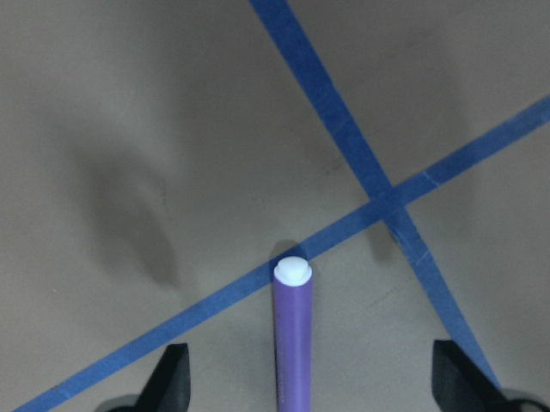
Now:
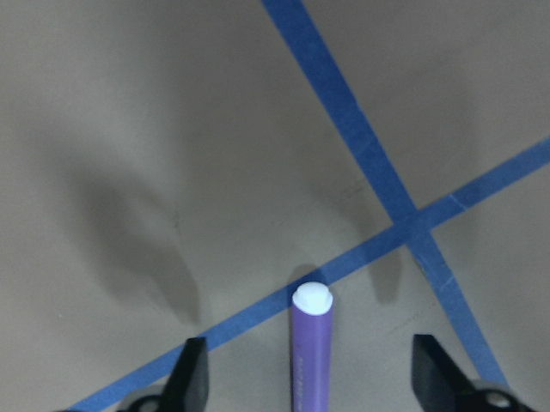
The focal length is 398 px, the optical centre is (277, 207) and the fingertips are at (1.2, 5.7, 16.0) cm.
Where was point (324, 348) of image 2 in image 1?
[305, 321]
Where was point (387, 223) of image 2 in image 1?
[364, 199]
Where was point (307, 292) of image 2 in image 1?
[287, 266]
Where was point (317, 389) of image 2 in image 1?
[299, 362]
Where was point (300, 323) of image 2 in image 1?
[281, 298]
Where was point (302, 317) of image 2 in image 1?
[283, 292]
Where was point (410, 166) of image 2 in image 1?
[384, 144]
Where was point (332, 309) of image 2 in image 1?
[312, 284]
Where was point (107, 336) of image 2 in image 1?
[100, 311]
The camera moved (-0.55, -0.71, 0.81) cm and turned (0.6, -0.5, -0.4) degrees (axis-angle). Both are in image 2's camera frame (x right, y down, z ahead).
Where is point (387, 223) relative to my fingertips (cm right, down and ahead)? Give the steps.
In image 1: (364, 199)
Lens distortion: small
Corrected for the turn = (364, 199) rotated by (-0.6, 0.5, 0.4) degrees = (368, 204)
Shift in x = 368 - 387 = -19 px
Pixels from centre = 368 - 277 = 91 px
Depth = (focal length * move right - pixels from centre * move ahead) / shift = (398 * (-0.55) - 91 * 0.81) / (-19) = (-218.9 - 73.71) / (-19) = -292.61 / (-19) = 15.4 cm
Right of the camera = (x - centre x) * depth / focal length = (387 - 277) * 15.4 / 398 = 4.3 cm
Down from the camera = (y - centre y) * depth / focal length = (223 - 207) * 15.4 / 398 = 0.6 cm
From the fingertips = (right, down, depth) - fingertips = (4.3, 0.6, 15.4) - (1.2, 5.7, 16.0) = (3.1, -5.1, -0.6) cm
Would the fingertips close on that exact spot? no
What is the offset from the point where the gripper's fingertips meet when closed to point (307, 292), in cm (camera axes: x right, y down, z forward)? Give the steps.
In image 1: (287, 266)
Lens distortion: small
Corrected for the turn = (287, 266) rotated by (-0.6, 0.5, 0.4) degrees = (290, 270)
Shift in y = 270 - 292 = -22 px
Pixels from centre = 270 - 207 = 63 px
Depth = (focal length * move down - pixels from centre * move ahead) / shift = (398 * (-0.71) - 63 * 0.81) / (-22) = (-282.58 - 51.03) / (-22) = -333.61 / (-22) = 15.2 cm
Right of the camera = (x - centre x) * depth / focal length = (307 - 277) * 15.2 / 398 = 1.1 cm
Down from the camera = (y - centre y) * depth / focal length = (292 - 207) * 15.2 / 398 = 3.2 cm
From the fingertips = (right, down, depth) - fingertips = (1.1, 3.2, 15.2) - (1.2, 5.7, 16.0) = (-0.1, -2.5, -0.8) cm
Would the fingertips close on that exact spot? no
